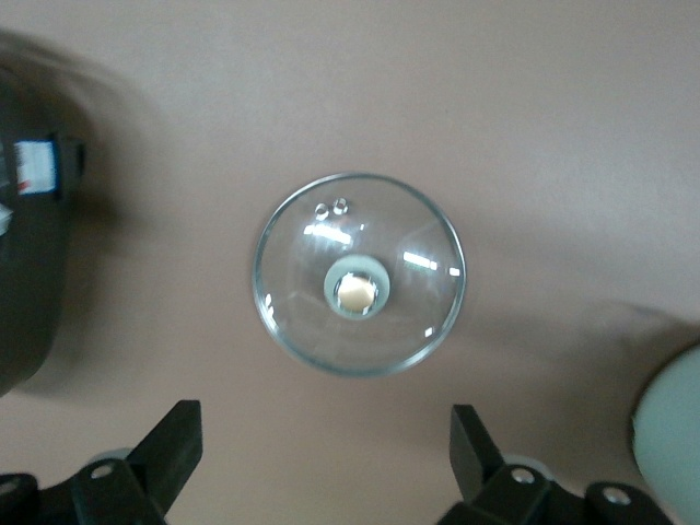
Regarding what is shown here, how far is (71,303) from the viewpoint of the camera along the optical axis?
0.505 metres

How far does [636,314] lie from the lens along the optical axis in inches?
19.35

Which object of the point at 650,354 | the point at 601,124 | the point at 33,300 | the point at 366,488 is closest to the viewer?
the point at 33,300

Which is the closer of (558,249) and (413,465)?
(558,249)

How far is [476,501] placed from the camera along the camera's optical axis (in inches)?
3.61

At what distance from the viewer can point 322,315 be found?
1.646ft

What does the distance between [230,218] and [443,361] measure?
0.302 meters

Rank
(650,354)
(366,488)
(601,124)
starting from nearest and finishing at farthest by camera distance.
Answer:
(601,124)
(650,354)
(366,488)

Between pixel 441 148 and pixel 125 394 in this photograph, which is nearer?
pixel 441 148

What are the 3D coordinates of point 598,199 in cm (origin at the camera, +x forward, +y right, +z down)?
(46.1, 26.9, -7.4)

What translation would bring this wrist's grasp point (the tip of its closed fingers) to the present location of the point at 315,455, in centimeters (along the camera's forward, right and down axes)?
(38.5, -3.9, 18.3)

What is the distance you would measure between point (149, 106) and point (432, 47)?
303 mm

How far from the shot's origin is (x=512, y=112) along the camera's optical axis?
0.442 meters

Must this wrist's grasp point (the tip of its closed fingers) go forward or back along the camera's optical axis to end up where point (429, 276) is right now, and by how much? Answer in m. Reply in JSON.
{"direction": "forward", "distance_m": 0.322}

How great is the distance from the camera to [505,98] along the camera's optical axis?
0.439 metres

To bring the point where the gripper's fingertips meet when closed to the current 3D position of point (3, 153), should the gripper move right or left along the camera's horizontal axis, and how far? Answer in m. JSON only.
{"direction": "left", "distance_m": 0.260}

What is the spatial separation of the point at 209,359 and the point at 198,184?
0.694 feet

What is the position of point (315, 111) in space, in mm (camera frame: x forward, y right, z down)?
(446, -40, -165)

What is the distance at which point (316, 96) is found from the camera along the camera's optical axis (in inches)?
17.43

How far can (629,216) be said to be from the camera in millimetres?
464

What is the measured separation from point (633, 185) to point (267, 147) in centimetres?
39.9

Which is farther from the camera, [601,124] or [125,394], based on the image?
[125,394]

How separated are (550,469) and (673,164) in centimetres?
39.4

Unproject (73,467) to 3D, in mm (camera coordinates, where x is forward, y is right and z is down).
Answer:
(564, -375, 269)

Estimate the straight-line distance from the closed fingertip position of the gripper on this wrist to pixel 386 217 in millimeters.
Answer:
332

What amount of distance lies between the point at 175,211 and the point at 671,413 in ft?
1.936

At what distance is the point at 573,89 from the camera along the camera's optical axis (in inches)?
17.11
